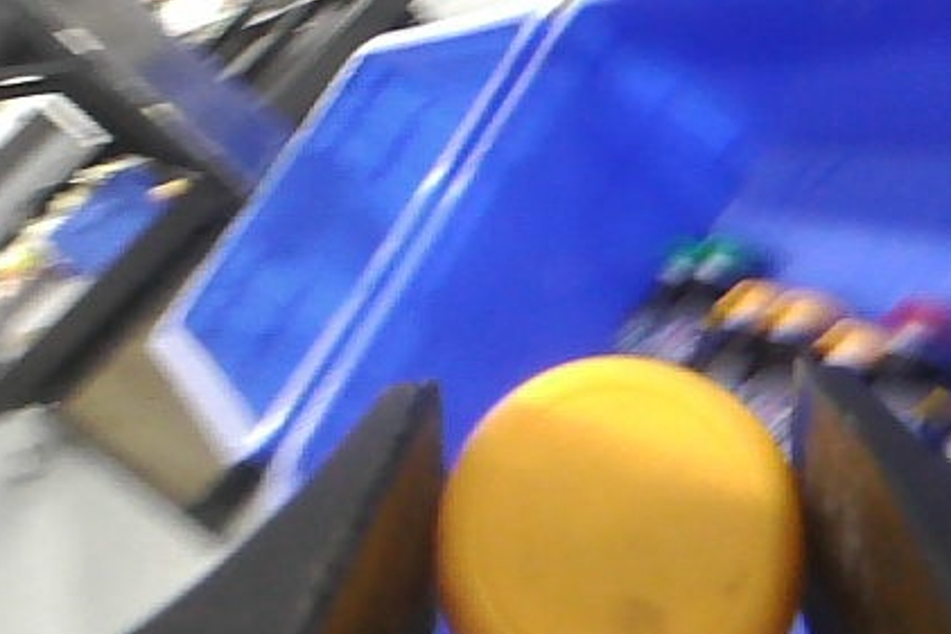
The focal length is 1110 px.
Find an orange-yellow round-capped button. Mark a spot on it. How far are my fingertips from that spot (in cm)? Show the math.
Where the fingertips would meet: pixel (624, 459), depth ≈ 11.7 cm
Orange-yellow round-capped button: pixel (620, 531), depth ≈ 10.8 cm
Forward = object depth − fingertip depth = 10.8 − 11.7 = -0.9 cm
Right of the fingertips ≈ -0.1 cm
Down from the fingertips ≈ 0.5 cm
Straight-line distance = √(forward² + right² + down²) = √((-0.9)² + (-0.1)² + 0.5²) = 1.0 cm
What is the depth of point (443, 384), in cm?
61.4
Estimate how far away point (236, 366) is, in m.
1.016
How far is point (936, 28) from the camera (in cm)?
47.3
